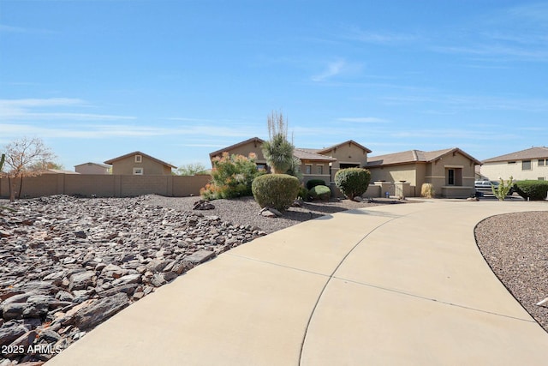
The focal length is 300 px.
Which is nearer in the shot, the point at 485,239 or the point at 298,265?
the point at 298,265

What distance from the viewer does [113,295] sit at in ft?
13.7

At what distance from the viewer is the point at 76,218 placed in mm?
10797

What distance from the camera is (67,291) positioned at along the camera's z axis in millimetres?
4461

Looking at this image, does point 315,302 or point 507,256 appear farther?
point 507,256

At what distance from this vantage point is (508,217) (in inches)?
462

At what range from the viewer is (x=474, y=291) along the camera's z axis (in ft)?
15.4

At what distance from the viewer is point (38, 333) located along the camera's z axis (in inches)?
131

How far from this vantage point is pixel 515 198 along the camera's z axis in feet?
83.7

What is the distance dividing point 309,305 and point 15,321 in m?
3.62

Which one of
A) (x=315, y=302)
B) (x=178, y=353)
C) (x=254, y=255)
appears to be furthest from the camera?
(x=254, y=255)

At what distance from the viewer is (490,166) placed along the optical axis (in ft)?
134

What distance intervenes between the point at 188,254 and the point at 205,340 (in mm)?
3022

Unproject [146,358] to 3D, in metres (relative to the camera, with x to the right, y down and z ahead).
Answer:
(-1.24, 1.71, 2.89)

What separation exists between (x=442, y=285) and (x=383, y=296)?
50.0 inches

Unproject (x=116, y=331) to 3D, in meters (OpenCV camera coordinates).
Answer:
(-1.78, 1.67, 3.35)

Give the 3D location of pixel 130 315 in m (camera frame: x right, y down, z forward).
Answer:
(-1.77, 1.64, 3.68)

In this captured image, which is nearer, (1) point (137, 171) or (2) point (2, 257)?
(2) point (2, 257)

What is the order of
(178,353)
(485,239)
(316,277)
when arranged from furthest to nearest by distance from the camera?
(485,239) → (316,277) → (178,353)

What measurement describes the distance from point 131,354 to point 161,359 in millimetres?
333

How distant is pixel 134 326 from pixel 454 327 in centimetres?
384

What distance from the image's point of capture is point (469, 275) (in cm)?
540

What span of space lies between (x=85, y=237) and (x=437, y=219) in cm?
1153
